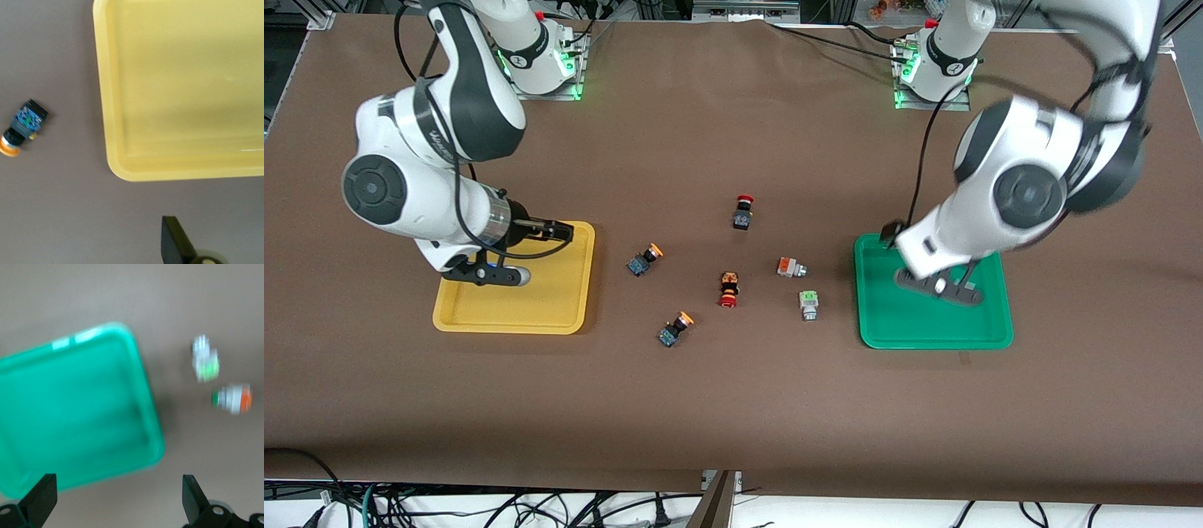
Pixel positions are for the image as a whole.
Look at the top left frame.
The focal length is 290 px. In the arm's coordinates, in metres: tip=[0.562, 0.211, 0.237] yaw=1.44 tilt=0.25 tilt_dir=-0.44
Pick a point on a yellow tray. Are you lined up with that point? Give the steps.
Yellow tray: at (215, 73)
Spot straight below the gripper: (102, 107)
Gap right in the picture ≈ 0.145 m
Gap up in the picture ≈ 0.038 m
Picture right, in the arm's axes = (cos(yaw), sin(yaw)) = (cos(1.44), sin(1.44)) = (0.130, 0.991)
Picture up, in the arm's axes = (-sin(yaw), cos(yaw)) = (-0.991, 0.130)
Move = gap right × picture right + gap up × picture up = 0.145 × (0.130, 0.991) + 0.038 × (-0.991, 0.130) = (-0.019, 0.149) m
Goal = tip + move = (0.562, 0.211) + (-0.019, 0.149) = (0.543, 0.360) m
Length of the move = √((-0.019)² + 0.149²) = 0.150 m
Lined up (within 0.02 m)? 0.150 ≥ 0.02, so no
